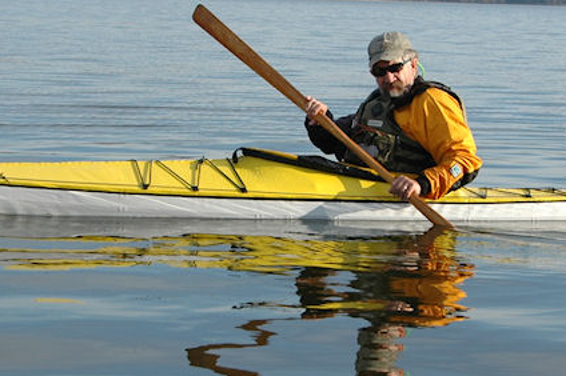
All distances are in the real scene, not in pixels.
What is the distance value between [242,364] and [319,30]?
57.6 meters

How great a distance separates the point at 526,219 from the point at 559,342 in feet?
11.1

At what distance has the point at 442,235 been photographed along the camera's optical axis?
9.32 m

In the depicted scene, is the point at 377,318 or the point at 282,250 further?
the point at 282,250

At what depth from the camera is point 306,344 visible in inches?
242

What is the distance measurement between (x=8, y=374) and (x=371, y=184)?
4325mm

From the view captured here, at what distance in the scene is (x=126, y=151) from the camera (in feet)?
48.6

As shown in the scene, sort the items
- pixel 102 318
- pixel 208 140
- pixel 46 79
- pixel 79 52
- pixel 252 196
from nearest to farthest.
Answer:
pixel 102 318, pixel 252 196, pixel 208 140, pixel 46 79, pixel 79 52

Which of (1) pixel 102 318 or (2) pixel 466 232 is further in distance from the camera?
(2) pixel 466 232

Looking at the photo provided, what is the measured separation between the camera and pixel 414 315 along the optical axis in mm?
6872

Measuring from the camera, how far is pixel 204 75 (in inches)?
1095

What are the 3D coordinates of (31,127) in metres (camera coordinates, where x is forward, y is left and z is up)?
(16.65, 3.45, 0.83)

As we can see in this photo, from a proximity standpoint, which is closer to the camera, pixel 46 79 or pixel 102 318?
pixel 102 318

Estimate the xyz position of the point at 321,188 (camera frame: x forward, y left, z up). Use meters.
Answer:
(9.27, -0.29, -0.01)

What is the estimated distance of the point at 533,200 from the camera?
379 inches

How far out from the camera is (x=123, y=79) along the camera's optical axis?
26.0 meters

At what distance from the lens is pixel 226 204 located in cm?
928

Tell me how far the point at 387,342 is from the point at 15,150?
8.91 meters

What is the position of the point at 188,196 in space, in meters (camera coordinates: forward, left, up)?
(9.19, 0.71, -0.07)

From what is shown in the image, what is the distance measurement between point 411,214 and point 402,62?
1.31 meters

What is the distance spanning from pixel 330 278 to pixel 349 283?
0.19 m

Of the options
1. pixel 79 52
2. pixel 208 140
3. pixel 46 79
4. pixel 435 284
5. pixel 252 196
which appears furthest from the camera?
pixel 79 52

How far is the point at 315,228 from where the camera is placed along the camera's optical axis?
9.30m
